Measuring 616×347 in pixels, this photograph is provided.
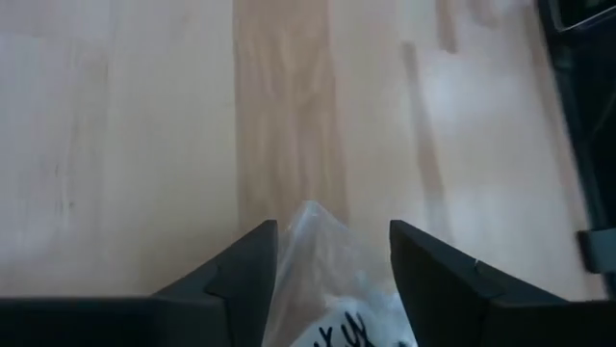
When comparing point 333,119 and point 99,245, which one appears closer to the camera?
point 99,245

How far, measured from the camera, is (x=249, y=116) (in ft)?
0.406

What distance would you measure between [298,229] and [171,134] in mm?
58

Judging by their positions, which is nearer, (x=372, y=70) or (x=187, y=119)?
(x=187, y=119)

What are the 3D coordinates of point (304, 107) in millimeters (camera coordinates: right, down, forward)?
(-2, -30, 135)

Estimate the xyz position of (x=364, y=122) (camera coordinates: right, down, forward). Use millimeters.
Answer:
(26, -25, 147)

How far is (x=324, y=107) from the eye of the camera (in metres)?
0.139

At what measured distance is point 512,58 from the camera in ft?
0.690

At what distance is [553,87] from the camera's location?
0.225 meters

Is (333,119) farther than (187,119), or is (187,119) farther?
(333,119)

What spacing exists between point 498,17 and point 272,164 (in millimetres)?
200

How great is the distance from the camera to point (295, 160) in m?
0.128

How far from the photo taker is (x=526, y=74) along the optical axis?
213mm

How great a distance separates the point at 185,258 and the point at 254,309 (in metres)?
0.041

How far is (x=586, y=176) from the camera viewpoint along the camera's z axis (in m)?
0.218

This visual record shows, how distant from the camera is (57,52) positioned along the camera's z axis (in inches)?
3.96

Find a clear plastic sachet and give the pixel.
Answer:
(322,280)

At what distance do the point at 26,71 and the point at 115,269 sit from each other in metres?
0.067
